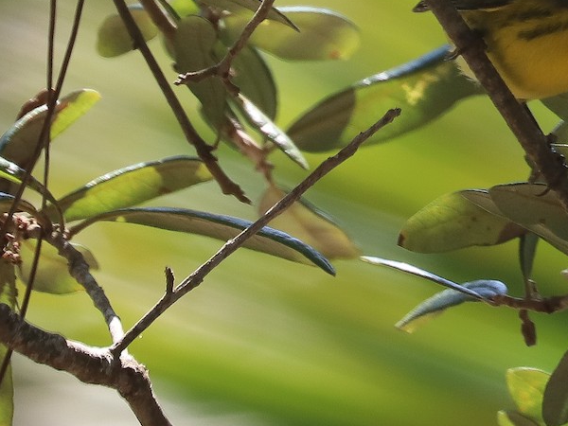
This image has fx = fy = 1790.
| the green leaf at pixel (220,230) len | 7.8 cm |
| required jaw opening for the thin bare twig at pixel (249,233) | 0.3 cm |
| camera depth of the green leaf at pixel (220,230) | 56.7 cm |
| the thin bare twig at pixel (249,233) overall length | 11.0 cm |
